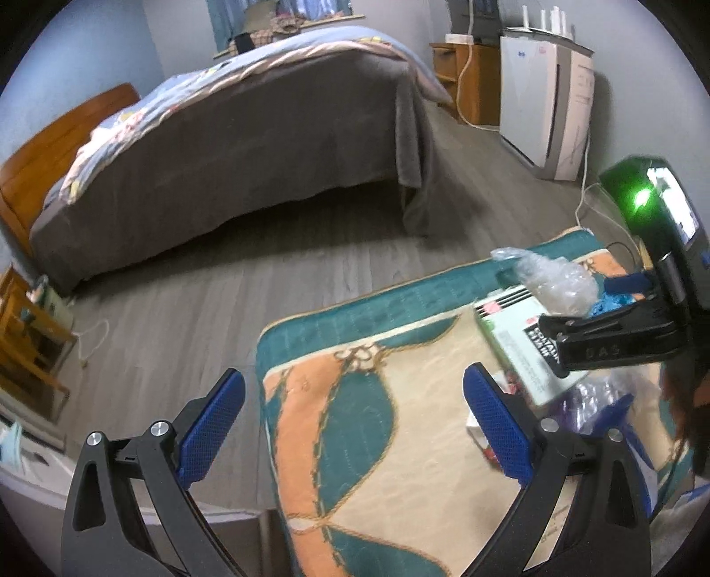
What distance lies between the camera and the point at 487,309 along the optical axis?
0.835 feet

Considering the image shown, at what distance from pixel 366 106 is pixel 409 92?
0.327 feet

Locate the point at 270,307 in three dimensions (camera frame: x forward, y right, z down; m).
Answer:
(0.636, -0.206, 0.034)

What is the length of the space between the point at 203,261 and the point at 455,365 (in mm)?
827

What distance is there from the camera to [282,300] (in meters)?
0.642

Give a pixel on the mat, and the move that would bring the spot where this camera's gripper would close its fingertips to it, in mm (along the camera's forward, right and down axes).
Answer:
(355, 444), offset (89, 0, 102)

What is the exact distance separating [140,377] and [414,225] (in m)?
0.871

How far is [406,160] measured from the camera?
0.550 m

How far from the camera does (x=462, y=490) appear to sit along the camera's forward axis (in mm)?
176

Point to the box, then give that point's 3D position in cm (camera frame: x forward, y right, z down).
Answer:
[519,346], at (21.4, 14.9, 4.9)

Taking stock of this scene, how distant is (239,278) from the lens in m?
0.716

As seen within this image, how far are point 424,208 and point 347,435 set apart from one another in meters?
0.598

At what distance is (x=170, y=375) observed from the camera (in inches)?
21.78

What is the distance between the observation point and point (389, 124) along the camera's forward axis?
516mm

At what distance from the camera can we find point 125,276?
86.0cm

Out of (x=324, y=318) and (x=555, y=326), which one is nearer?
(x=555, y=326)

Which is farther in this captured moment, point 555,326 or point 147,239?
point 147,239

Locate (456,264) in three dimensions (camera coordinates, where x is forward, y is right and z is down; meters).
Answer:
(0.629, 0.243, -0.070)

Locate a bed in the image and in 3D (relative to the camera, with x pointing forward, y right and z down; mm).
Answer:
(244, 146), at (556, -270, -357)
